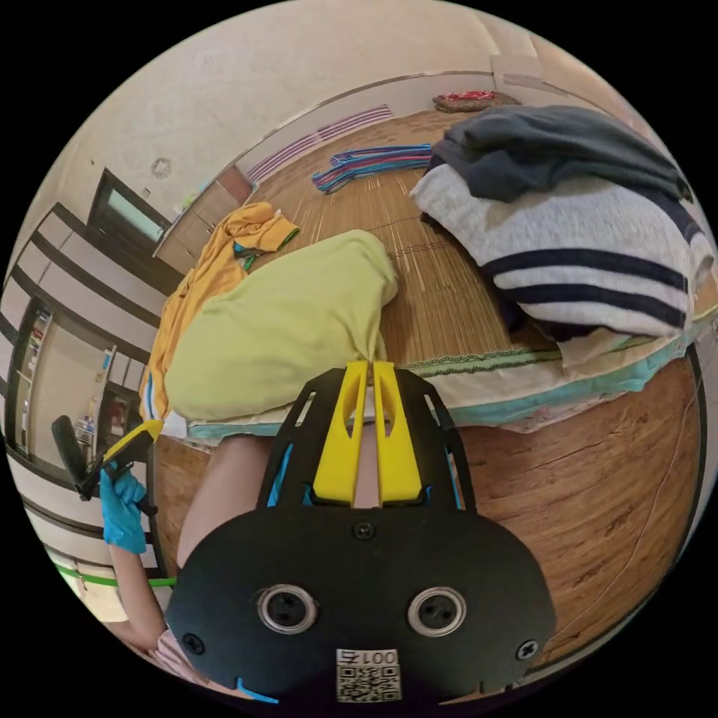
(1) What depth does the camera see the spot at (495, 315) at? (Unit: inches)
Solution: 7.3 in.
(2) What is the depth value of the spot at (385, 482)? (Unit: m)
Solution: 0.061 m.
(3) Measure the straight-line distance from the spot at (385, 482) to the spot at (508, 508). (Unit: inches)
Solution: 27.9 in.
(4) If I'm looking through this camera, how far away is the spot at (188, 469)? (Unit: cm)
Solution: 119.0 cm.
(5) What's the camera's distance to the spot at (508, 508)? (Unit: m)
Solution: 0.452 m.
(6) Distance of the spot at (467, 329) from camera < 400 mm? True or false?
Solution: True.
